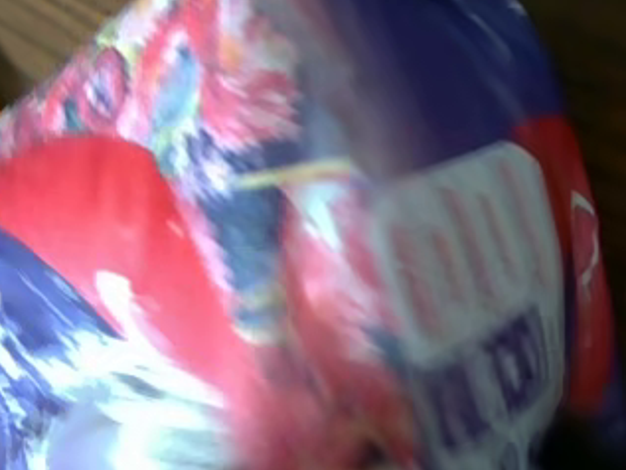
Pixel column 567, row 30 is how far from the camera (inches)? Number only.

3.5

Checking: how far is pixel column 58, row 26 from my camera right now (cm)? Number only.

17.9

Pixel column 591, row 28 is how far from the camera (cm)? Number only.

8.7

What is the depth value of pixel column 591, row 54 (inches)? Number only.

3.5

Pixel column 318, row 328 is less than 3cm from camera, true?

No

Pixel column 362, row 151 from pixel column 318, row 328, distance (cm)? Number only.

1.8

